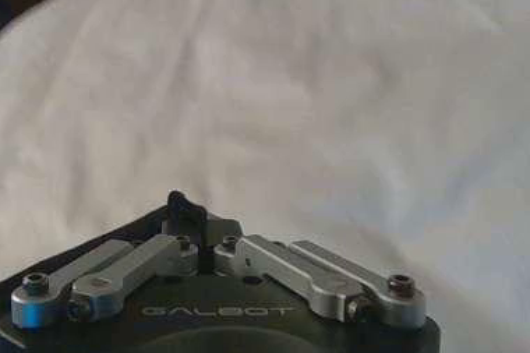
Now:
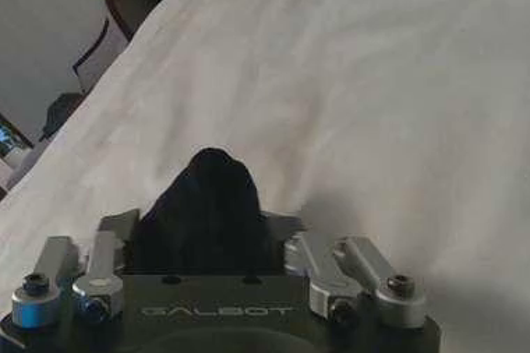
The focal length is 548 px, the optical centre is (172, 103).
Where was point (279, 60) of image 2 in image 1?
[167, 144]
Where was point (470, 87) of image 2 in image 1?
[305, 210]
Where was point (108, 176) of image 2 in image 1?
[12, 222]
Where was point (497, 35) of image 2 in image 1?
[318, 177]
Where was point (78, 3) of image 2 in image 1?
out of view
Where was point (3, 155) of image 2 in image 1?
out of view
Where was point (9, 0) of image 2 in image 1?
out of view
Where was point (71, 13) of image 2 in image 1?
out of view
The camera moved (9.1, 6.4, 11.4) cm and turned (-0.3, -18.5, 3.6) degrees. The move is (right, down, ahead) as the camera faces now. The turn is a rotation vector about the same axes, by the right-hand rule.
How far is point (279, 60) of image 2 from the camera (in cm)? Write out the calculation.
Match in image 1: (167, 144)
Lens distortion: small
With the camera's turn undone = (167, 144) rotated by (0.3, 18.5, -3.6) degrees = (352, 138)
Parallax in y = 138 − 60 = 78 px
Pixels from centre = 138 − 103 = 35 px
Depth = (focal length × move down − pixels from centre × move ahead) ÷ parallax = (548 × 6.4 − 35 × 11.4) ÷ 78 = (3507.2 − 399) ÷ 78 = 3108.2 ÷ 78 = 39.8 cm
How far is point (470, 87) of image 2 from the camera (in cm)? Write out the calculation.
Match in image 1: (305, 210)
Lens distortion: small
With the camera's turn undone = (305, 210) rotated by (0.3, 18.5, -3.6) degrees = (524, 207)
Parallax in y = 207 − 87 = 120 px
Pixels from centre = 207 − 103 = 104 px
Depth = (focal length × move down − pixels from centre × move ahead) ÷ parallax = (548 × 6.4 − 104 × 11.4) ÷ 120 = (3507.2 − 1185.6) ÷ 120 = 2321.6 ÷ 120 = 19.3 cm
